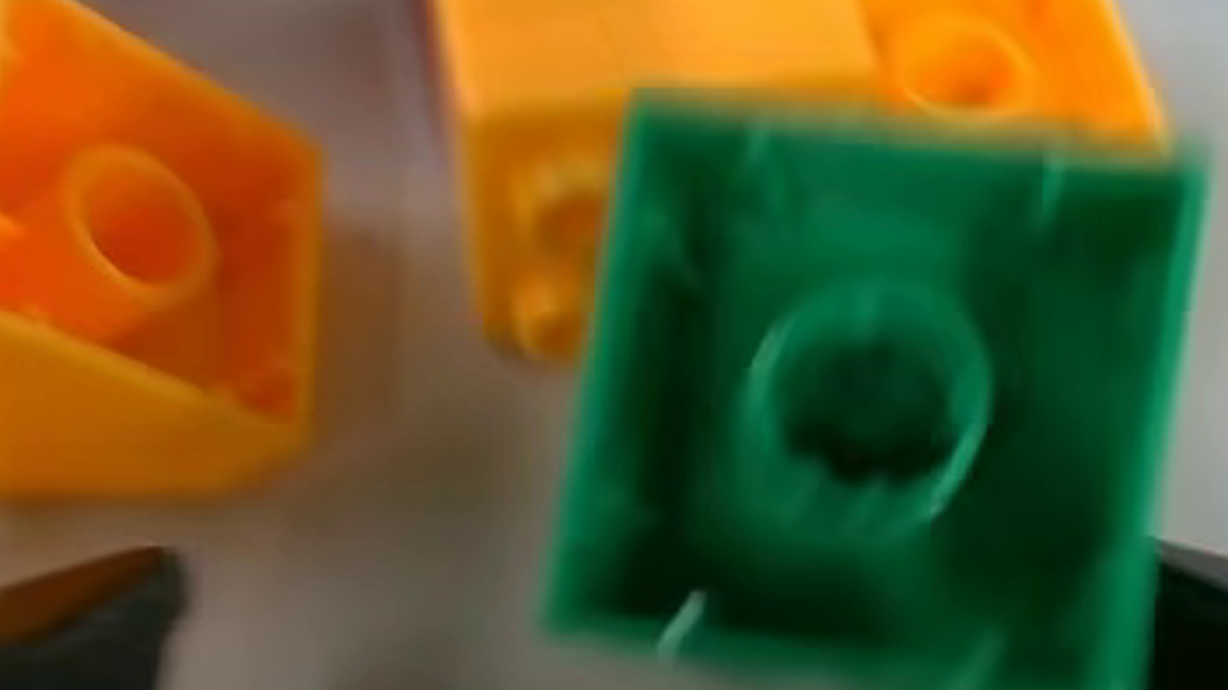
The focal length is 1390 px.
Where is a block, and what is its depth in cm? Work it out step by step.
Pixel: (71, 253)
Opposite edges: (17, 496), (147, 48)
Span in pixels = sqrt((147 - 17)^2 + (496 - 48)^2) = 466 px
Real span: about 3.7 cm
Depth = focal length * real span / span in pixels = 1390 * 3.7 / 466 = 11.0 cm
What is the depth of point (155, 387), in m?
0.10
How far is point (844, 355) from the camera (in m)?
0.09
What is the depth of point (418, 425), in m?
0.12
